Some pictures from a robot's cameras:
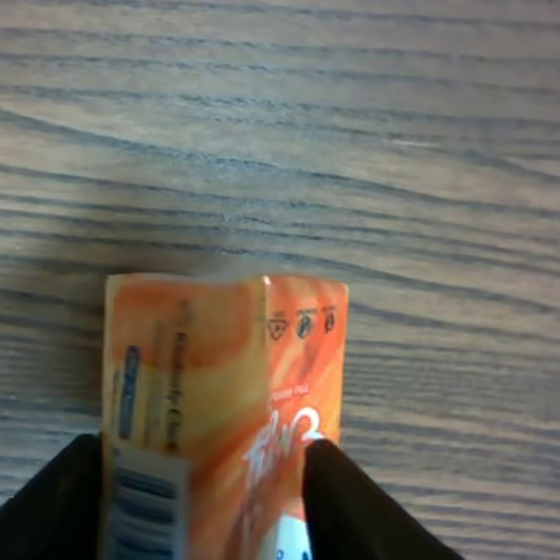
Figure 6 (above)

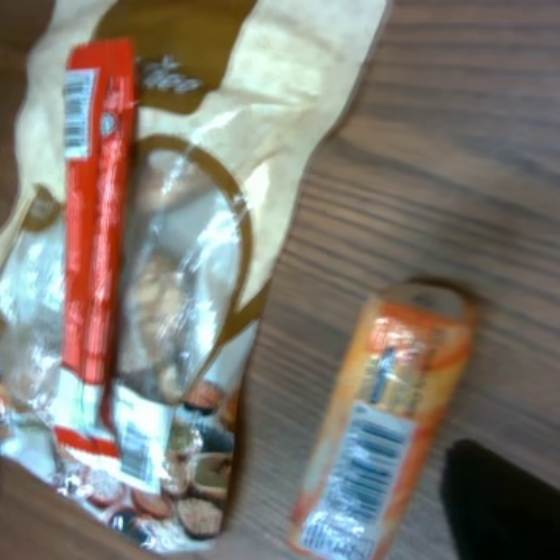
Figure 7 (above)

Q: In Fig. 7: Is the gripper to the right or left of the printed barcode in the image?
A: Right
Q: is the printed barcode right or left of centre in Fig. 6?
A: Left
